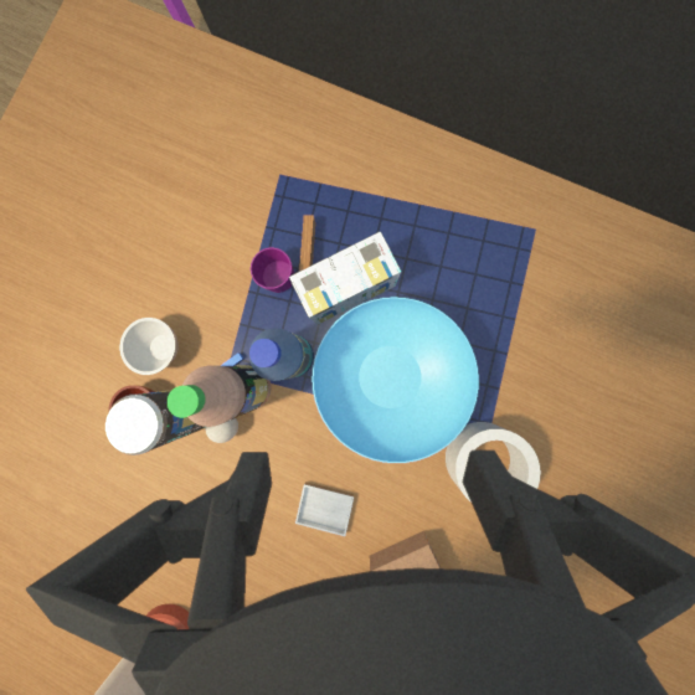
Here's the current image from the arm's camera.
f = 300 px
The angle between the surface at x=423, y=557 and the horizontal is 0°.
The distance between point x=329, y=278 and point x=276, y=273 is 117 millimetres.
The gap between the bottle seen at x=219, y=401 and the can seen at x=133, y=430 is 22 millimetres.
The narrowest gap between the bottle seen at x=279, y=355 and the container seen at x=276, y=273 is 63 millimetres.
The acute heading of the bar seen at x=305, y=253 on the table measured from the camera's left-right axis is 86°.
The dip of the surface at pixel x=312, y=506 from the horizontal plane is 0°.
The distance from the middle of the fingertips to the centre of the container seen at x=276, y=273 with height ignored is 210 millimetres.
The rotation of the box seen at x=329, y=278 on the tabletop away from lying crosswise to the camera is 26°.
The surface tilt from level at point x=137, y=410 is 0°.
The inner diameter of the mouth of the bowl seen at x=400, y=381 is 204 millimetres.
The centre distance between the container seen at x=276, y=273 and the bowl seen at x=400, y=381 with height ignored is 224 millimetres.
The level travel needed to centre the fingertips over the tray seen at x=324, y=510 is 181 millimetres.
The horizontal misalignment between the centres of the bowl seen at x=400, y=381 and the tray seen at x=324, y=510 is 209 millimetres.
